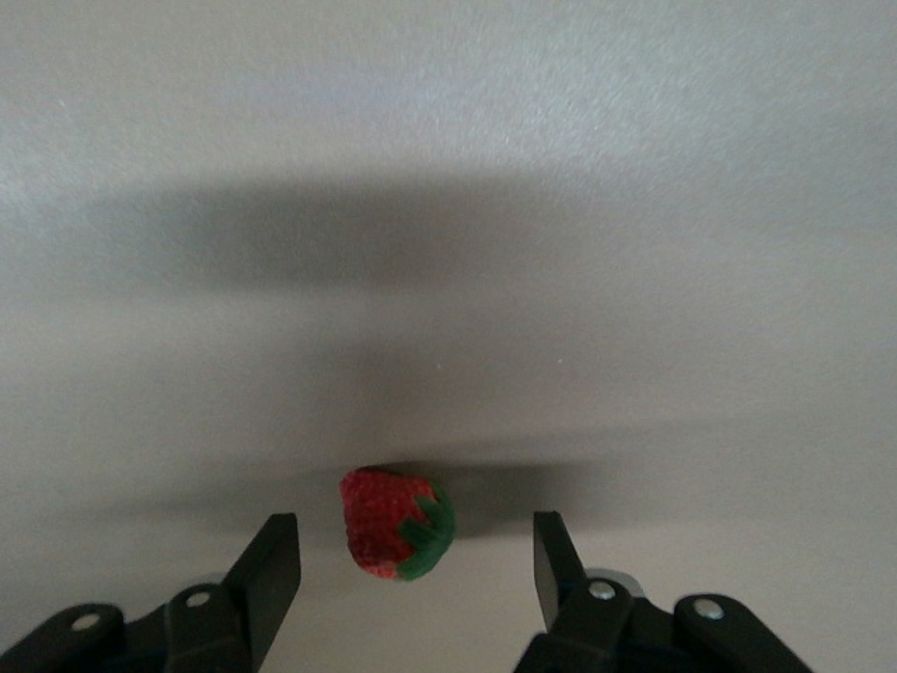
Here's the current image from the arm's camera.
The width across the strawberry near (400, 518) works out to 3.3 centimeters.
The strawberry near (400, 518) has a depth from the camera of 16.4 centimeters.
